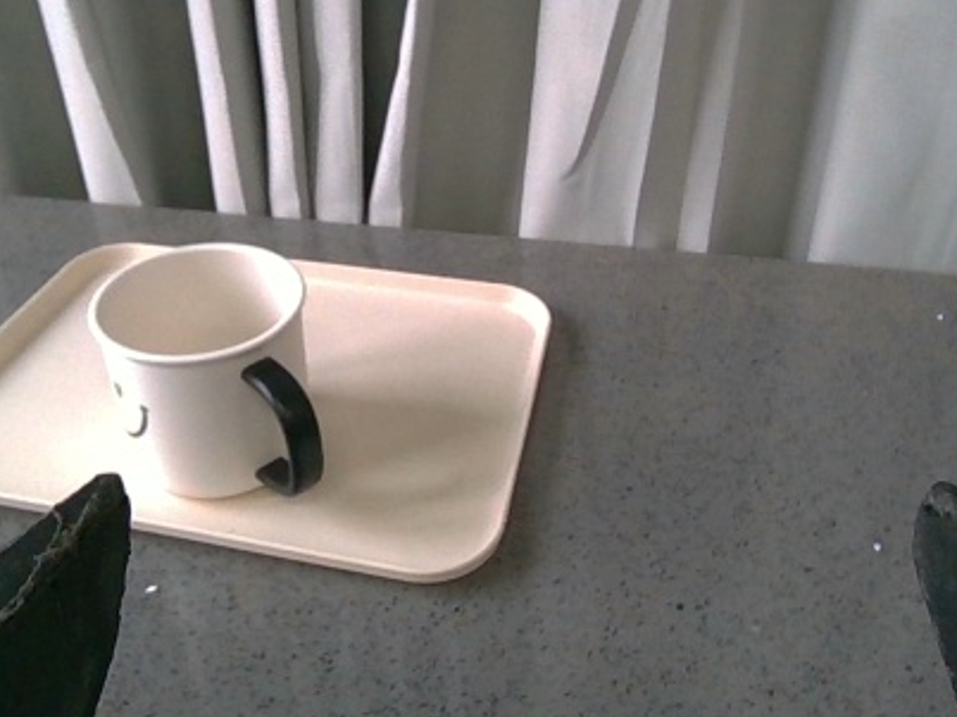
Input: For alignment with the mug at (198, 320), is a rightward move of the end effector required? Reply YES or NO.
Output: NO.
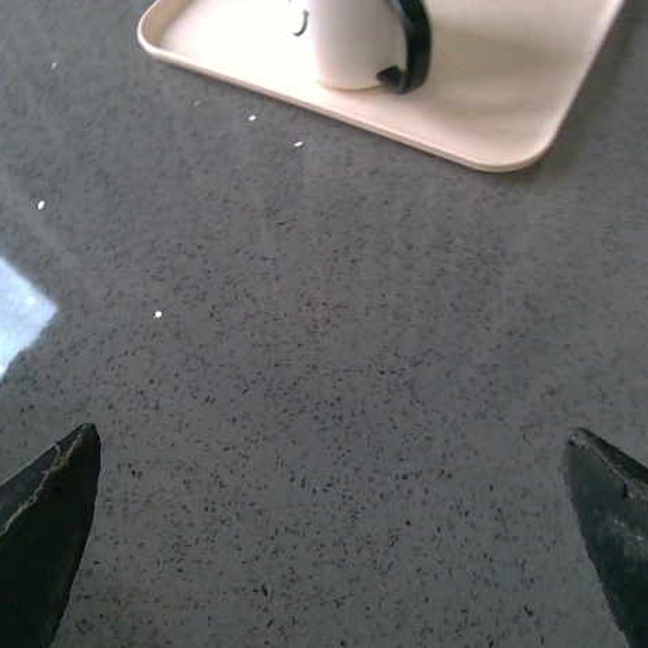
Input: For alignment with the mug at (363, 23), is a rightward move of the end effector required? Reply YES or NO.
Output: YES.
